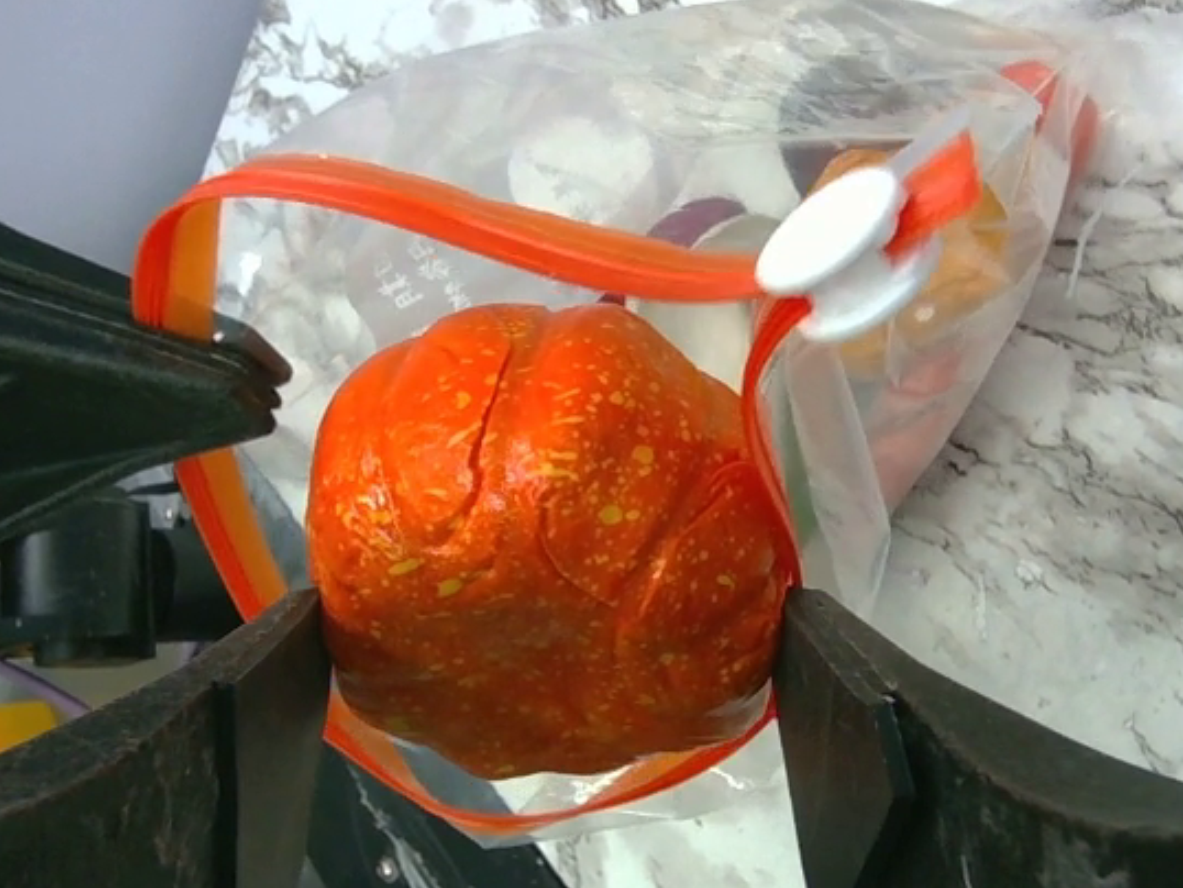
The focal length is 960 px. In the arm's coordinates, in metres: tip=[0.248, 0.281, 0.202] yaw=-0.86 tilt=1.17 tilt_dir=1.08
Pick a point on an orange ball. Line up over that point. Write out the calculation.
Orange ball: at (544, 537)
Where the gripper would land: (559, 607)
Offset right in the picture ≈ 0.021 m
Offset up in the picture ≈ 0.007 m
Picture right, in the arm's axes = (cos(yaw), sin(yaw)) = (cos(-0.86), sin(-0.86)) = (0.652, -0.758)
Picture up, in the arm's axes = (-sin(yaw), cos(yaw)) = (0.758, 0.652)
Move = offset right × picture right + offset up × picture up = 0.021 × (0.652, -0.758) + 0.007 × (0.758, 0.652) = (0.019, -0.011) m
Target = tip + move = (0.248, 0.281) + (0.019, -0.011) = (0.267, 0.270) m
Distance to move = √(0.019² + (-0.011)²) = 0.022 m
Lined up to begin with (within 0.02 m)? 0.022 ≥ 0.02, so no
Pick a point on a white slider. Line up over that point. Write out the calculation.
White slider: at (830, 242)
Where the gripper would land: (559, 607)
Offset right in the picture ≈ 0.053 m
Offset up in the picture ≈ 0.043 m
Picture right, in the arm's axes = (cos(yaw), sin(yaw)) = (cos(-0.86), sin(-0.86)) = (0.652, -0.758)
Picture up, in the arm's axes = (-sin(yaw), cos(yaw)) = (0.758, 0.652)
Move = offset right × picture right + offset up × picture up = 0.053 × (0.652, -0.758) + 0.043 × (0.758, 0.652) = (0.067, -0.012) m
Target = tip + move = (0.248, 0.281) + (0.067, -0.012) = (0.315, 0.269) m
Distance to move = √(0.067² + (-0.012)²) = 0.068 m
Lined up to begin with (within 0.02 m)? 0.068 ≥ 0.02, so no
